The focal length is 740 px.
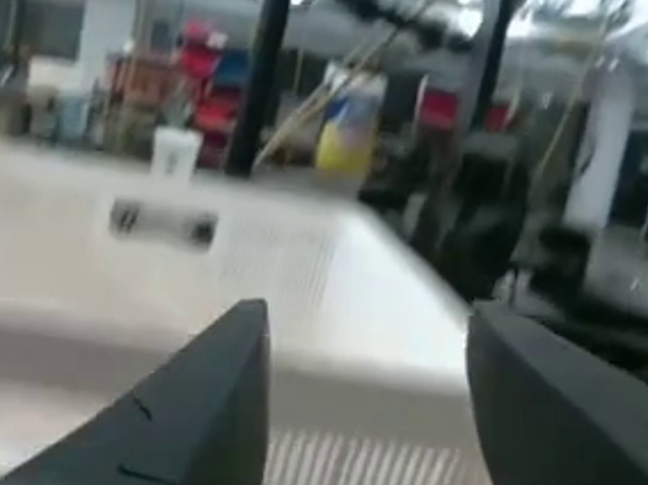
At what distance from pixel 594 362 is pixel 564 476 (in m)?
0.014

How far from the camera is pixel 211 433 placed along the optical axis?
6.8 centimetres

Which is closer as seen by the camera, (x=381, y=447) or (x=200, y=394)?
(x=200, y=394)

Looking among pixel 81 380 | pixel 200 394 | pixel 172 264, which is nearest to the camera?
pixel 200 394

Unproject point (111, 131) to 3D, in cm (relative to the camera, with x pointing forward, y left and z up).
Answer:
(348.2, 101.6, 53.0)

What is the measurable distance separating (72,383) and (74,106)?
11.548 feet

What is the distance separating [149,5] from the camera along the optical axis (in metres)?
3.835

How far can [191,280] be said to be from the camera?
1.677ft

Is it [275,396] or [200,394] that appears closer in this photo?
[200,394]

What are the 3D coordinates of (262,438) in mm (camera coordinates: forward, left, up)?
(96, 8, -25)

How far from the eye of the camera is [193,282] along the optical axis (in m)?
0.511

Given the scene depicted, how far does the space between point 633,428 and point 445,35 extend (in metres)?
1.124

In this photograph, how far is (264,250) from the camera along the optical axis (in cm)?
51.3

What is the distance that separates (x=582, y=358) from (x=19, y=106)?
144.93 inches

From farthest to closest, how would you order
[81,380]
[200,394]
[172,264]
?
[172,264] > [81,380] > [200,394]

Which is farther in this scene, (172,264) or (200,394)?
(172,264)

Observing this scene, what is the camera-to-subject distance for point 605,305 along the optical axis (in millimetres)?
917

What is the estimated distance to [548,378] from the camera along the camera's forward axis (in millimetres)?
80

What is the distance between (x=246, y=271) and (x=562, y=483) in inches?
17.45

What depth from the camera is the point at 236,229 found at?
20.10 inches

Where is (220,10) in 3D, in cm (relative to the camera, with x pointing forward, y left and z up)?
(387.9, 55.1, 124.0)

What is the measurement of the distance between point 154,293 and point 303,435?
344 mm

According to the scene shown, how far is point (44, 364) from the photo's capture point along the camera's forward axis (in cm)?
17.2
